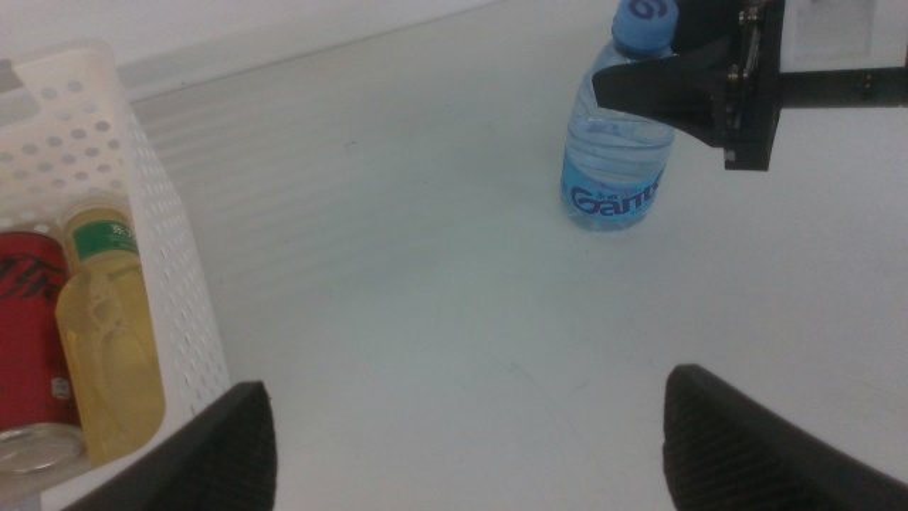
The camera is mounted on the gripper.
Centering the tool tip on the yellow tea bottle at column 105, row 348 calls for a sideways translation of 18.6 cm left.
Looking down the gripper's axis, the fingertips are behind the yellow tea bottle at column 105, row 348 by 19.8 cm.
The red cola can at column 29, row 334 is positioned to the gripper's left.
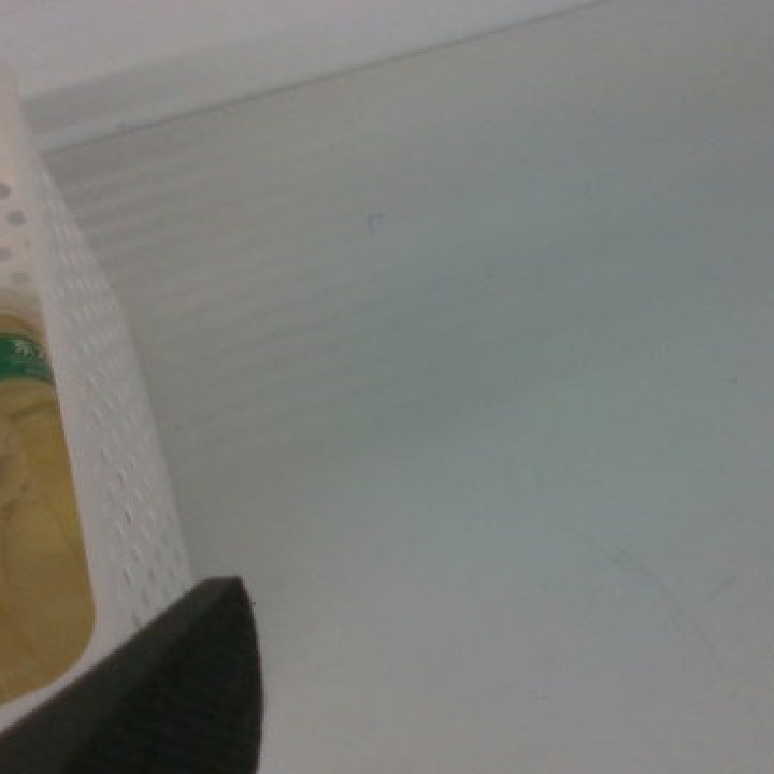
Centering the tool tip on the yellow tea bottle at column 7, row 517 calls for a sideways translation of 18.4 cm left.
Looking down the gripper's axis, the fingertips are behind the dustbin at column 76, row 342 by 20.4 cm.
The dustbin at column 76, row 342 is positioned to the gripper's left.
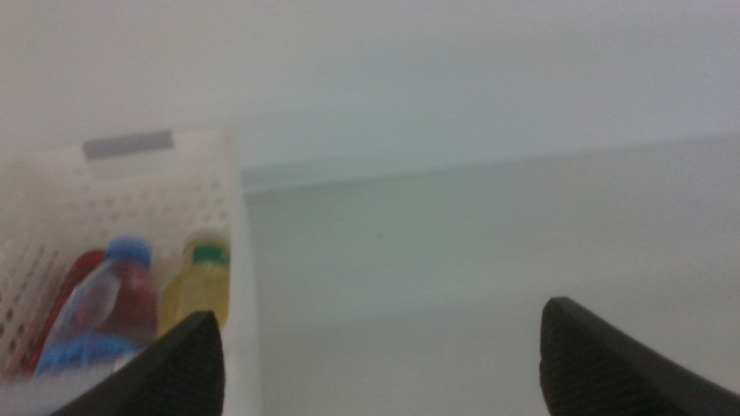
Centering the tool tip on the yellow tea bottle at column 199, row 288 calls for a sideways translation of 13.5 cm left.
Looking down the gripper's axis, the fingertips are behind the yellow tea bottle at column 199, row 288 by 25.6 cm.
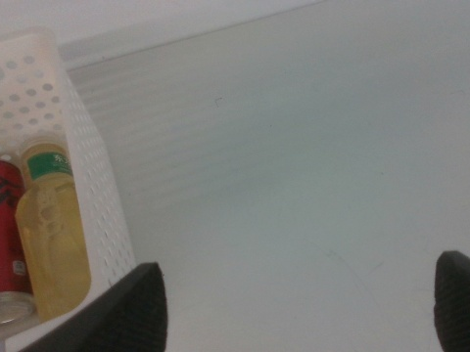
Centering the tool tip on the yellow tea bottle at column 52, row 230 calls for a sideways translation of 18.7 cm left.
Looking down the gripper's axis, the fingertips are behind the yellow tea bottle at column 52, row 230 by 20.7 cm.
